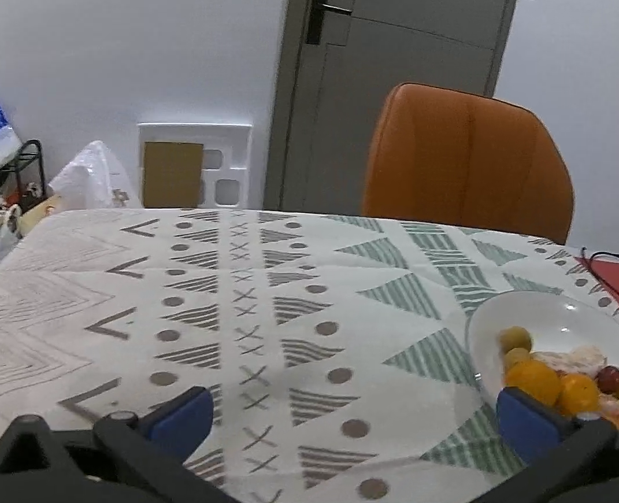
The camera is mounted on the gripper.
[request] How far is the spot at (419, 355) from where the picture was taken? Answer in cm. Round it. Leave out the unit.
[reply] 32
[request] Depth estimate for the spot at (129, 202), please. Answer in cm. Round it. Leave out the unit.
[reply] 154
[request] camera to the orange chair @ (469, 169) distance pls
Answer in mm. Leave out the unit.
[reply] 814
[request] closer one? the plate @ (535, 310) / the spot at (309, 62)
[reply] plate @ (535, 310)
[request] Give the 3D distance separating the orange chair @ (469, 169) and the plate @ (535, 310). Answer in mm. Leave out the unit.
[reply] 523
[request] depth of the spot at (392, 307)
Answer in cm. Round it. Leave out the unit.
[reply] 38
